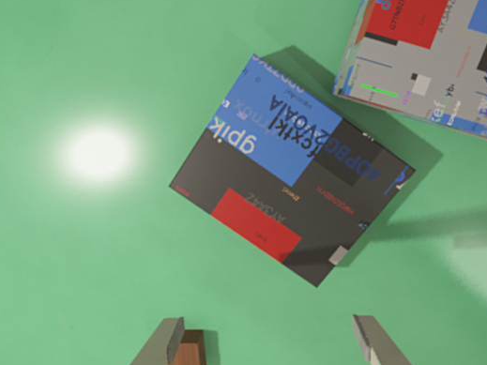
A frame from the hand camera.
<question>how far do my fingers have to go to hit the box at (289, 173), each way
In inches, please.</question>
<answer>Right by 0.5 inches, up by 2.3 inches, forward by 2.0 inches.</answer>
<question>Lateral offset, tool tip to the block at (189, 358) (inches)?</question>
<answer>Left by 2.1 inches.</answer>
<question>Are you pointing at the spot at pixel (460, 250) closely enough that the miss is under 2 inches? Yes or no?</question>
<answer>No.</answer>
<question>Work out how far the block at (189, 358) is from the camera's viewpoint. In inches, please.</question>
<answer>9.6 inches.</answer>
